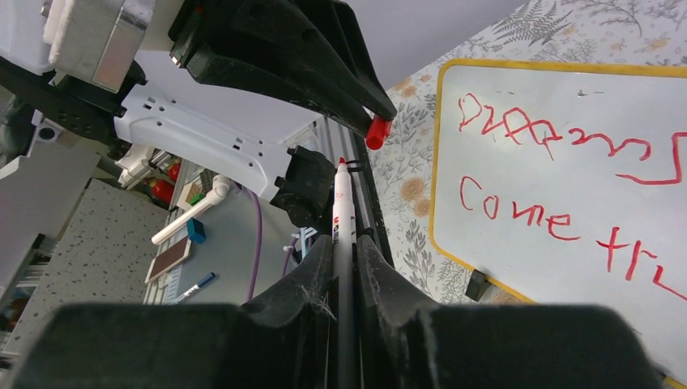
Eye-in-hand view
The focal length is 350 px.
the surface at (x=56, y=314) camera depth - 34 millimetres
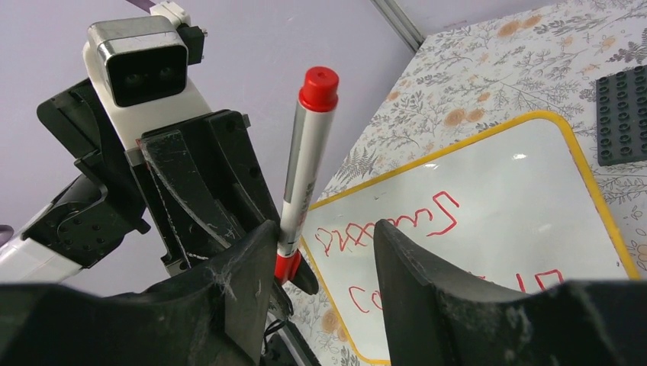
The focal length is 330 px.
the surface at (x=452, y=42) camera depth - 714 millimetres
